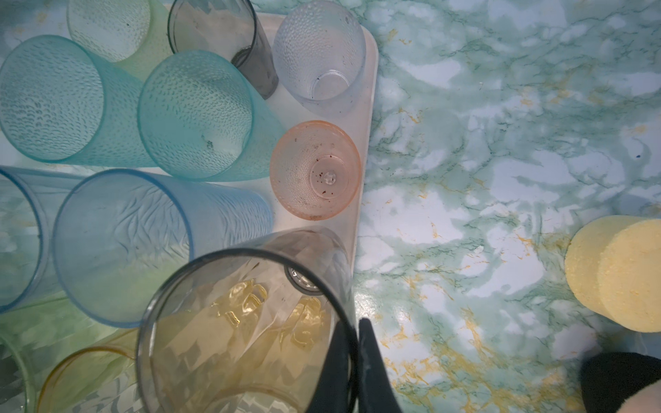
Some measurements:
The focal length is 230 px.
What distance separates the spot at (187, 390) from the camera (mm)?

About 94 mm

Compare the spot at (92, 296) with the spot at (194, 42): which one is closer to the camera?

The spot at (92, 296)

Tell me how far it is between the spot at (187, 390) and the spot at (194, 42). Answer in mm.

About 245 mm

